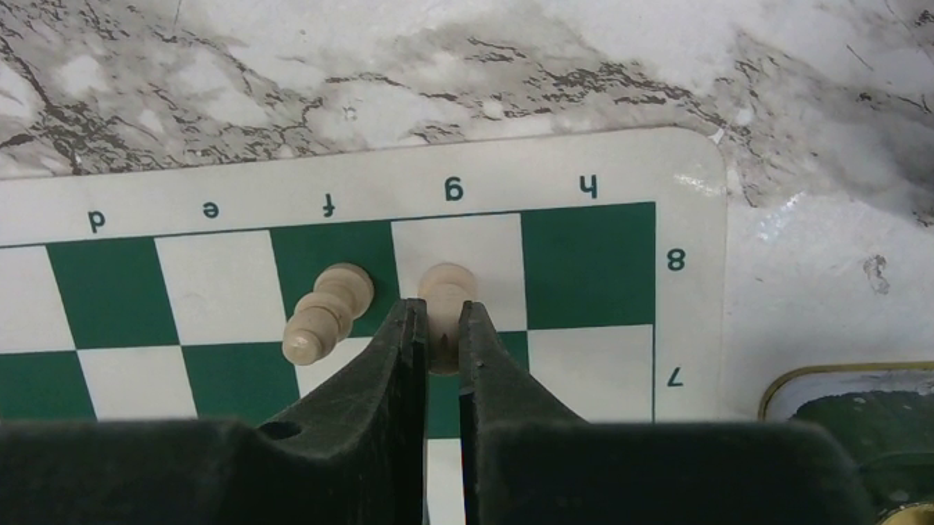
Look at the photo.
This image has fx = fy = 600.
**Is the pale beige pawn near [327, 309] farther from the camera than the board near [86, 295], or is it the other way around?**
The board, I'd say.

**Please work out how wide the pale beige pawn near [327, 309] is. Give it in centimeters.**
Probably around 1.5 cm.

